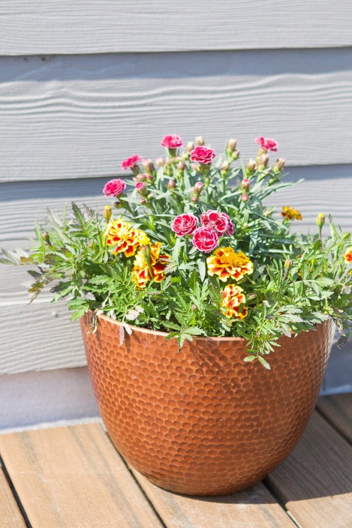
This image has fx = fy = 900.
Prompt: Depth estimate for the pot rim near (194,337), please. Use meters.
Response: Depth: 0.966 meters.

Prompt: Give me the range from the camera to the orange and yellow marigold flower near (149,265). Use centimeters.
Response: That's 99.7 centimeters.

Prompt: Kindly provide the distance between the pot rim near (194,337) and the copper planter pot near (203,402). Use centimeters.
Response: roughly 7.7 centimeters

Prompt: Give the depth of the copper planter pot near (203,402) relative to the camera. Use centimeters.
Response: I'd estimate 98.6 centimeters.

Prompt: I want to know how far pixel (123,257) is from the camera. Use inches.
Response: Estimated at 40.9 inches.

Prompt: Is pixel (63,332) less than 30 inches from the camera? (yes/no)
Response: no

